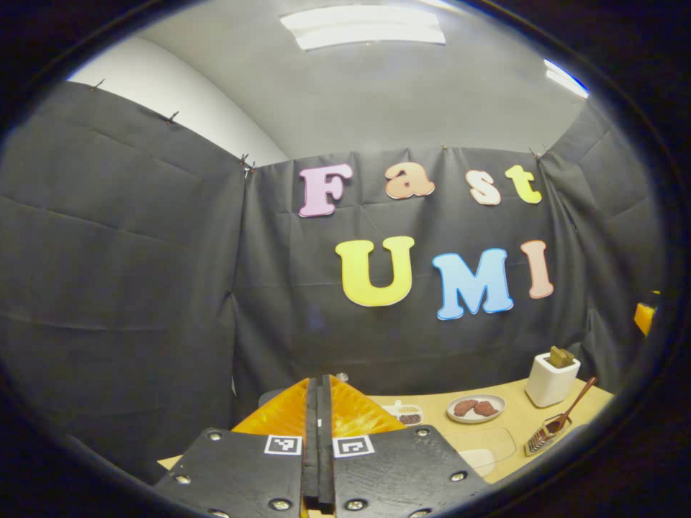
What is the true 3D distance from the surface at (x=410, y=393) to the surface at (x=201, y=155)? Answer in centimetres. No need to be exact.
177 cm
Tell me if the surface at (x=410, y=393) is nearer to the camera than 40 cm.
No
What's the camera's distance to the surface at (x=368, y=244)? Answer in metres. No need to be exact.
1.06 m
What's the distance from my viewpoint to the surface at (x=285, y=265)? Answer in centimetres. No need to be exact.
111 cm
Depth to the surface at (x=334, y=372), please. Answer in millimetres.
922 mm
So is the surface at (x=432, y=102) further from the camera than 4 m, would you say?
No
